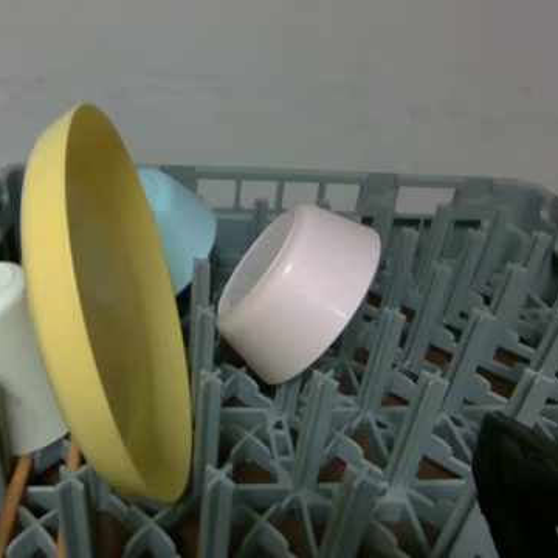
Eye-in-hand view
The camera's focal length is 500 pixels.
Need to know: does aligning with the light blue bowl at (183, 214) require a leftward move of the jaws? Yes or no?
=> yes
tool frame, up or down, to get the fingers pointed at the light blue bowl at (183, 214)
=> down
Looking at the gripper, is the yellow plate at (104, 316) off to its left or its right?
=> left
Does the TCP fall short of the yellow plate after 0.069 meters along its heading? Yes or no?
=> yes
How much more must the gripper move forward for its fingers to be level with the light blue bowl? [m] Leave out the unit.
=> 0.257
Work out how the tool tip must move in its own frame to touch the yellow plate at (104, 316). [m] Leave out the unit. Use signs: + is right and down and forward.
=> (-0.063, 0.065, 0.172)
